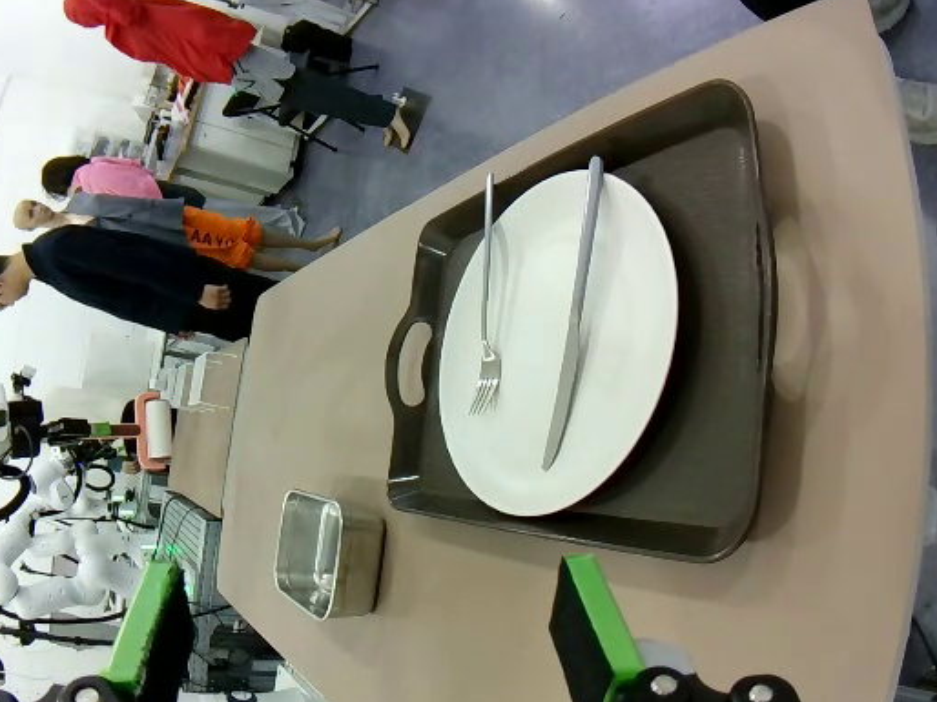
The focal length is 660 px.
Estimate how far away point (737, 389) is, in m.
0.338
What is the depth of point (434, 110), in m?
2.652
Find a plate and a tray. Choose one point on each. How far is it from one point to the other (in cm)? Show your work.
Plate: at (602, 369), depth ≈ 42.6 cm
Tray: at (713, 314), depth ≈ 36.0 cm
Gap in the image plane ≈ 5.9 cm
Depth gap = 42.6 - 36.0 = 6.6 cm
Total distance = √(gap in the image plane² + depth gap²) = √(5.9² + 6.6²) = 8.9 cm
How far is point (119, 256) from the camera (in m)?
2.221
